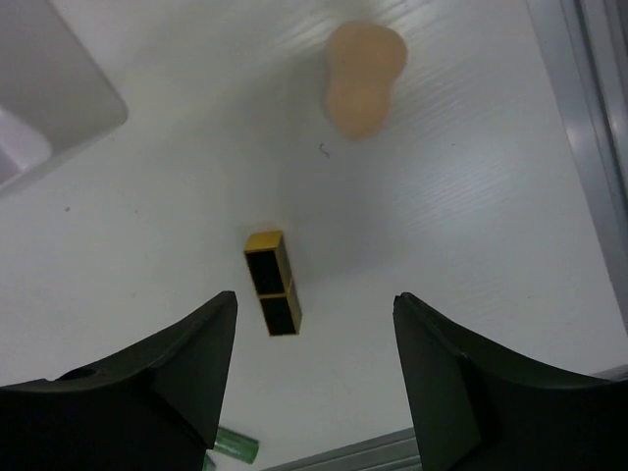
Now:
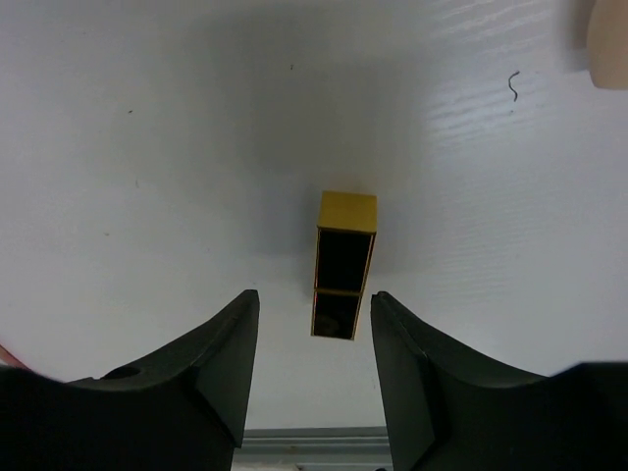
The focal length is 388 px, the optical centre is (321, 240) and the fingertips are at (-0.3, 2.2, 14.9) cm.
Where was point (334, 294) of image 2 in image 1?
[270, 298]
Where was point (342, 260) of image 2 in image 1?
[266, 271]
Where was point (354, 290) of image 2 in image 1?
[281, 292]
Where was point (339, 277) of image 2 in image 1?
[268, 284]
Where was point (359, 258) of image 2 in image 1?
[274, 267]
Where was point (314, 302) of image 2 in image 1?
[261, 307]
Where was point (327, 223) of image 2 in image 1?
[249, 248]
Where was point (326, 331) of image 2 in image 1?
[278, 330]
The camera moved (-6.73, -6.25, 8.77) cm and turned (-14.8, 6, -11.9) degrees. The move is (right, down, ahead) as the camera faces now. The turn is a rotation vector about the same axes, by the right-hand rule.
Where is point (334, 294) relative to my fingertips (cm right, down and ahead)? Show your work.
In image 1: (270, 298)
Lens distortion: small
With the camera's turn undone = (270, 298) rotated by (14.8, -6, 11.9) degrees = (227, 182)
Disparity in y = 182 - 294 = -112 px
Pixels from centre = 182 - 240 = -58 px
Depth = (focal length * move down - pixels from centre * move ahead) / disparity = (388 * (-6.25) - (-58) * 8.77) / (-112) = (-2425 - (-508.66)) / (-112) = -1916.34 / (-112) = 17.1 cm
Right of the camera = (x - centre x) * depth / focal length = (334 - 321) * 17.1 / 388 = 0.6 cm
Down from the camera = (y - centre y) * depth / focal length = (294 - 240) * 17.1 / 388 = 2.4 cm
From the fingertips = (right, down, depth) - fingertips = (0.6, 2.4, 17.1) - (-0.3, 2.2, 14.9) = (0.9, 0.2, 2.2) cm
If I closed now, would that point be between the fingertips? no
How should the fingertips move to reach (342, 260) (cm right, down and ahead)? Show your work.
In image 1: (266, 271)
Lens distortion: small
With the camera's turn undone = (266, 271) rotated by (14.8, -6, 11.9) degrees = (228, 153)
Disparity in x = 228 - 342 = -114 px
Pixels from centre = 228 - 321 = -93 px
Depth = (focal length * move right - pixels from centre * move ahead) / disparity = (388 * (-6.73) - (-93) * 8.77) / (-114) = (-2611.24 - (-815.61)) / (-114) = -1795.63 / (-114) = 15.8 cm
Right of the camera = (x - centre x) * depth / focal length = (342 - 321) * 15.8 / 388 = 0.9 cm
Down from the camera = (y - centre y) * depth / focal length = (260 - 240) * 15.8 / 388 = 0.8 cm
From the fingertips = (right, down, depth) - fingertips = (0.9, 0.8, 15.8) - (-0.3, 2.2, 14.9) = (1.2, -1.4, 0.9) cm
If I closed now, would that point be between the fingertips? no
